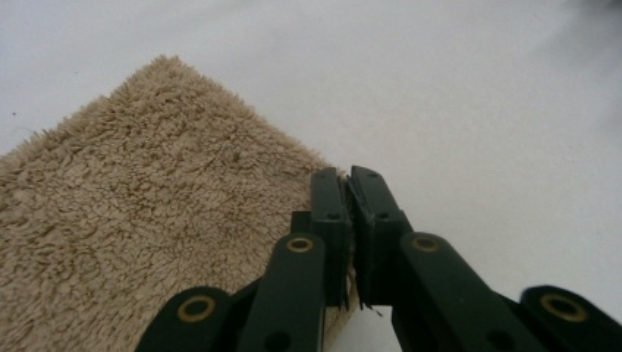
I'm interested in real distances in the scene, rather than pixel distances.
The direct distance between the point at 433,156 and the point at 379,236 works out to 9.5 cm.
From the camera's viewpoint, the farther of the point at 437,253 and the point at 233,200 is the point at 233,200.
Checking the point at 433,156 against the point at 285,261, the farther from the camera turns out to be the point at 433,156.
The depth at the point at 379,236 is 7.8 cm.
In camera coordinates, the point at 88,30 has a depth of 16.1 cm.
Looking through the camera, the point at 0,96 is about 13.9 cm away.
A string stretched from the point at 233,200 to the point at 437,253 would measure 6.8 cm.
